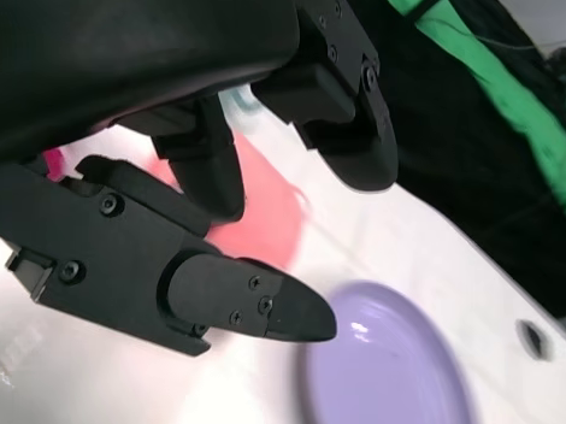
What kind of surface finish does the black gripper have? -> A smooth finish dotted with screws
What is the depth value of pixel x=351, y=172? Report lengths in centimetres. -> 14.8 cm.
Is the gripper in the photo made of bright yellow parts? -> No, the gripper's parts are black.
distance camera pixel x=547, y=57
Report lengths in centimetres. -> 121.1 cm.
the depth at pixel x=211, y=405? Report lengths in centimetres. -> 31.6 cm.
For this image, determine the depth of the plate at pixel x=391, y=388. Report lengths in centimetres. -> 42.4 cm.
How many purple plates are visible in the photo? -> There is one purple plate visible.
